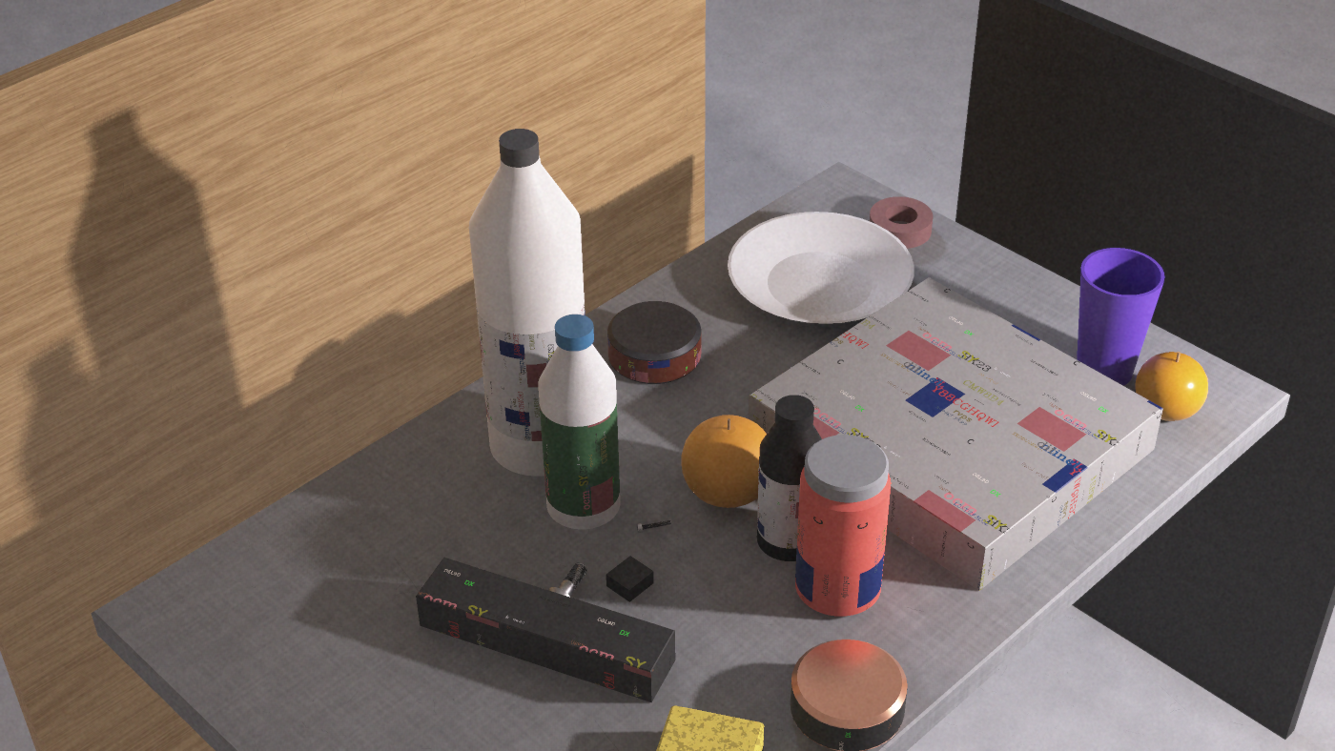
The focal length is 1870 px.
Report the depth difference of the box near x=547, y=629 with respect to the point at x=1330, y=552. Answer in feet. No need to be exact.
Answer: -2
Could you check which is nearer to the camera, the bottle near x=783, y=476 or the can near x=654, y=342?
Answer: bottle
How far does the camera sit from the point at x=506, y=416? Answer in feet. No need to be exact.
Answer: 5
